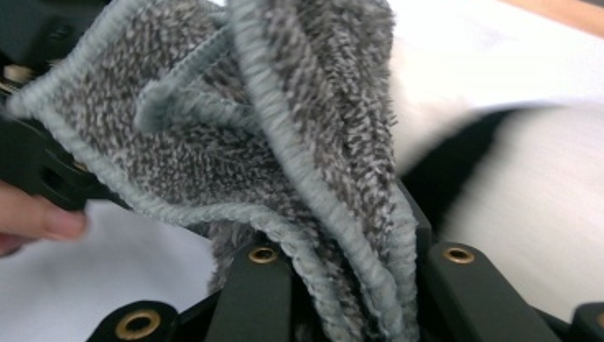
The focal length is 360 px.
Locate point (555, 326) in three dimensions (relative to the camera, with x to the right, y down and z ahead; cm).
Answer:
(4.5, 2.8, 6.1)

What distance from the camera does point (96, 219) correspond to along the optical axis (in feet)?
0.911

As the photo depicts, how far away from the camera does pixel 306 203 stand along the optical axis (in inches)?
2.91

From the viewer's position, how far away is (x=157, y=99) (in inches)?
3.35

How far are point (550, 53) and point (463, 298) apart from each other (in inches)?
11.59

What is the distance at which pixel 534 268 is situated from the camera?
0.191m

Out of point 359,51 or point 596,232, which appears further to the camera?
point 596,232

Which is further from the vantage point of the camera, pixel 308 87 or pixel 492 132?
pixel 492 132

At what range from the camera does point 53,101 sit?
0.092 metres

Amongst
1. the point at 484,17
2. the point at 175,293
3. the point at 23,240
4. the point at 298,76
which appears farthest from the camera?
the point at 484,17

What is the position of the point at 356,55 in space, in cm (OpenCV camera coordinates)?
(1.3, -2.7, 8.4)

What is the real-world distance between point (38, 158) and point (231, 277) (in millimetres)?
99

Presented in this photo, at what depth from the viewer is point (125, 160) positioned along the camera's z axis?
0.299 ft

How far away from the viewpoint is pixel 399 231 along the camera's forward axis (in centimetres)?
7.6

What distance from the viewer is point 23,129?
0.406 ft

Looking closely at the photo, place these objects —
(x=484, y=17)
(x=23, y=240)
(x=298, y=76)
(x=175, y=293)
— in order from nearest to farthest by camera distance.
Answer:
(x=298, y=76)
(x=23, y=240)
(x=175, y=293)
(x=484, y=17)

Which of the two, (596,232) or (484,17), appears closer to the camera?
(596,232)

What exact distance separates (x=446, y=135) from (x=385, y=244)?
0.659 feet

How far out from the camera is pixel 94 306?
0.778ft

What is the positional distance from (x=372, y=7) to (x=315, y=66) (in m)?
0.026

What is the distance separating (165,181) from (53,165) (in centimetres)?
6.2

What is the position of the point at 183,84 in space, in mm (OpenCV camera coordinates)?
(-28, -20, 85)
